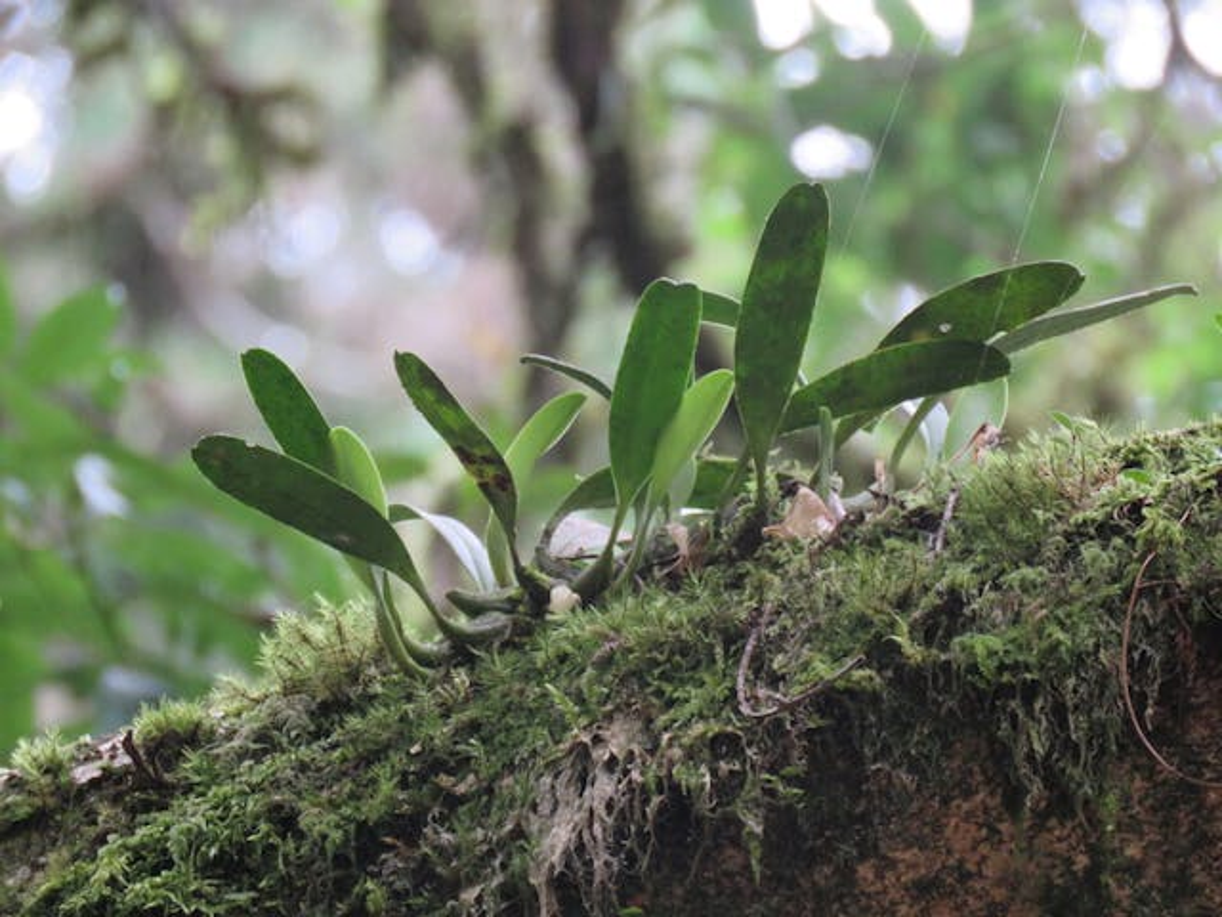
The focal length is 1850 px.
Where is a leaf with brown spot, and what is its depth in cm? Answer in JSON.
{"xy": [461, 438], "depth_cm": 55.5}
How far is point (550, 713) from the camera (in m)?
0.53
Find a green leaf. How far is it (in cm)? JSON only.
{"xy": [779, 312], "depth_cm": 54.2}
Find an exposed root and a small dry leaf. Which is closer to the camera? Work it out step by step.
Exposed root: at (774, 696), depth: about 50.3 cm
Small dry leaf: at (806, 518), depth: about 55.9 cm
Depths: 50.3 < 55.9
Closer: exposed root
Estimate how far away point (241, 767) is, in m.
0.55
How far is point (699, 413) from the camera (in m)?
0.56
